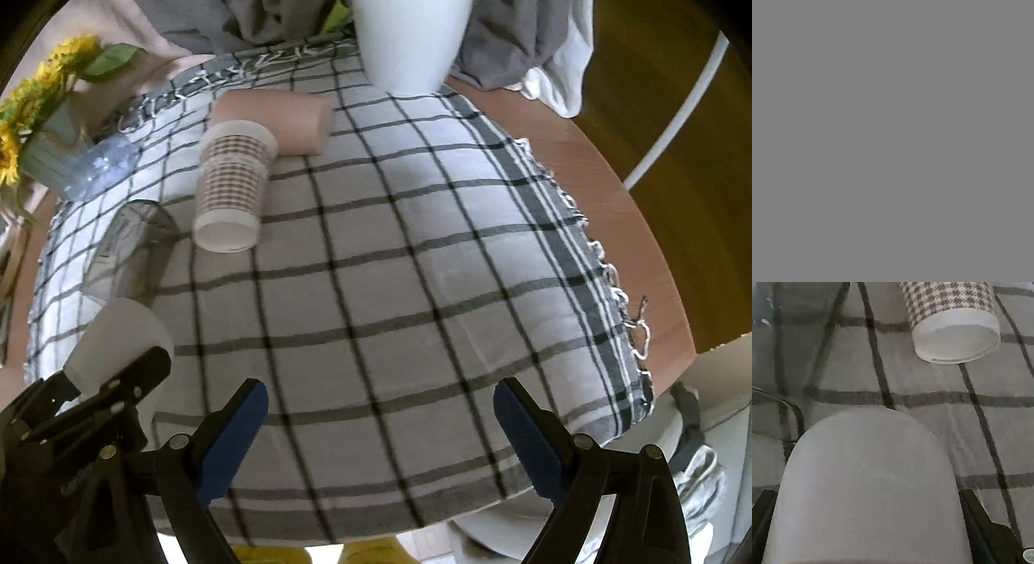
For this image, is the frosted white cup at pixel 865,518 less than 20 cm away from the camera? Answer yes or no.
Yes.
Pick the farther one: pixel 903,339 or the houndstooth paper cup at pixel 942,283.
Pixel 903,339.
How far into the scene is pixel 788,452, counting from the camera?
15.4 cm.
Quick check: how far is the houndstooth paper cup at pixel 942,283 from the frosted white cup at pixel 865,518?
13.0 cm.
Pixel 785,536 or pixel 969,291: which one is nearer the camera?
Pixel 785,536.
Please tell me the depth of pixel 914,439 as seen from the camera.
9.8 cm.
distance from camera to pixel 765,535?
8.2 cm.
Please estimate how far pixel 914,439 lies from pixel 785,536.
4.8 cm.
